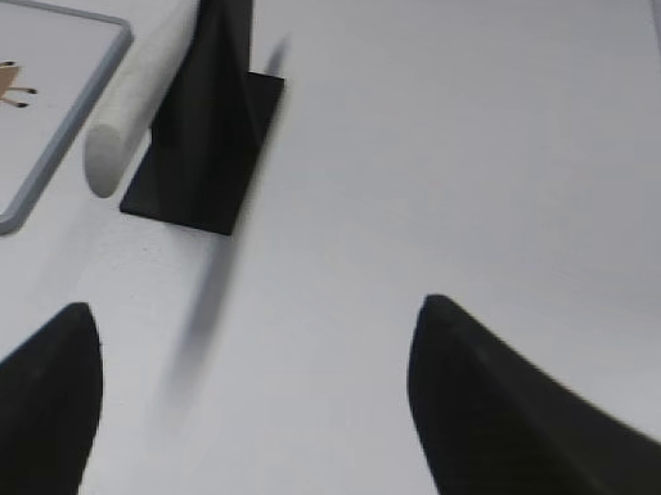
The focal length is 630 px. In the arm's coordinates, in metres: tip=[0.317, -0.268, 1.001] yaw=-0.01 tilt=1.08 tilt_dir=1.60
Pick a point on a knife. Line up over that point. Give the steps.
Knife: pixel (138, 89)
Where the gripper would land: below the image
Gap right in the image ≈ -0.057 m
Gap up in the image ≈ 0.165 m
Image right, in the arm's axes = (cos(yaw), sin(yaw)) = (cos(-0.01), sin(-0.01)) = (1.000, -0.010)
Image up, in the arm's axes = (-sin(yaw), cos(yaw)) = (0.010, 1.000)
Move = gap right · image right + gap up · image up = -0.057 · (1.000, -0.010) + 0.165 · (0.010, 1.000) = (-0.055, 0.166) m
New position = tip + move = (0.317, -0.268) + (-0.055, 0.166) = (0.262, -0.102) m
Distance to move = √((-0.055)² + 0.166²) = 0.175 m
Lined up before the move (within 0.02 m)? 0.175 ≥ 0.02, so no
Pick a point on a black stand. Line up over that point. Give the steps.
Black stand: pixel (219, 102)
Where the gripper would land: below the image
Gap right in the image ≈ -0.033 m
Gap up in the image ≈ 0.260 m
Image right, in the arm's axes = (cos(yaw), sin(yaw)) = (cos(-0.01), sin(-0.01)) = (1.000, -0.010)
Image up, in the arm's axes = (-sin(yaw), cos(yaw)) = (0.010, 1.000)
Move = gap right · image right + gap up · image up = -0.033 · (1.000, -0.010) + 0.260 · (0.010, 1.000) = (-0.030, 0.260) m
New position = tip + move = (0.317, -0.268) + (-0.030, 0.260) = (0.287, -0.008) m
Distance to move = √((-0.030)² + 0.260²) = 0.262 m
Lined up before the move (within 0.02 m)? 0.262 ≥ 0.02, so no
